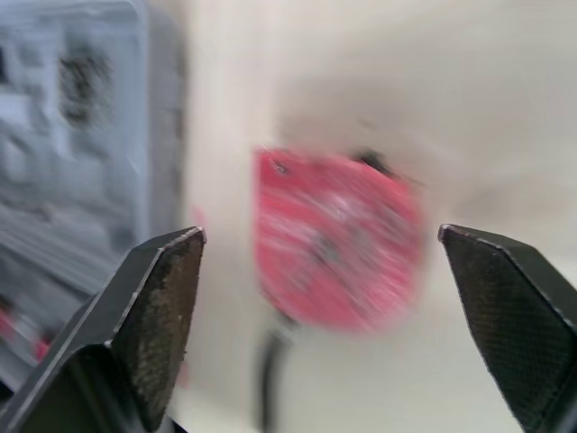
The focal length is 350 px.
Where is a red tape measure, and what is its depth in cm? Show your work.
Location: (335, 240)
Edges: (336, 327), (340, 157)
Size in the image = sqrt((340 - 336)**2 + (327 - 157)**2) = 170 px
Real size ~ 5.2 cm
Depth = focal length * real size / size in the image = 350 * 5.2 / 170 = 10.7 cm
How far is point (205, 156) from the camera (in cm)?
14.6
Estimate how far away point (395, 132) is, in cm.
10.7
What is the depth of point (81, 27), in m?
0.159
